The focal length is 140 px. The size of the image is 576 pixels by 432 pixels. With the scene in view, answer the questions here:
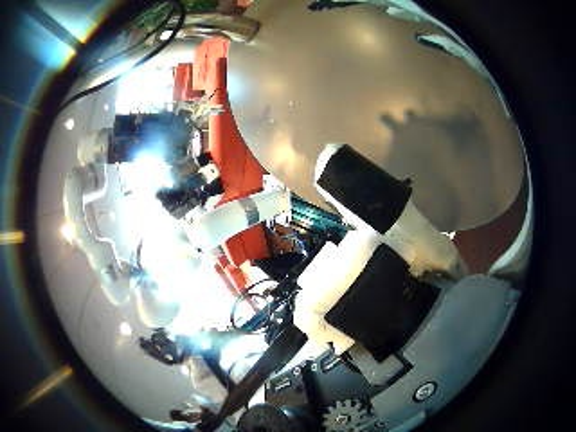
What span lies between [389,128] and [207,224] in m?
0.437

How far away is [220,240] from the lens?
0.357 metres

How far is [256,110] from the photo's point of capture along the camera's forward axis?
32.6 centimetres

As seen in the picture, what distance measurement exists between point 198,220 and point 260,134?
295mm

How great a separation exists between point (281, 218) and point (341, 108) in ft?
1.327

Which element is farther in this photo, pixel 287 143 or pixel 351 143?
pixel 287 143

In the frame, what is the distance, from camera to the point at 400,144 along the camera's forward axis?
151 mm

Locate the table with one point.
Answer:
(387, 81)

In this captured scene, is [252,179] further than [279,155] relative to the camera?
Yes

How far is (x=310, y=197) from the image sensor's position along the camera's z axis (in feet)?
1.053

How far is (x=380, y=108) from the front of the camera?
14.7 centimetres

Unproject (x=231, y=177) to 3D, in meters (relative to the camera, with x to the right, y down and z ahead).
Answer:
(-0.425, -0.288, 1.050)

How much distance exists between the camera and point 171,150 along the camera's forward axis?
16.9 centimetres

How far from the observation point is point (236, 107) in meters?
0.376

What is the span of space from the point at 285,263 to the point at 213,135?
969mm

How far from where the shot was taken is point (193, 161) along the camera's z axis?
211 mm

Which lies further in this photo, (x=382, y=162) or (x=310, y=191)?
(x=310, y=191)

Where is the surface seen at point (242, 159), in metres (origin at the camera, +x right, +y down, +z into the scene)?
(-0.326, -0.422, 1.009)
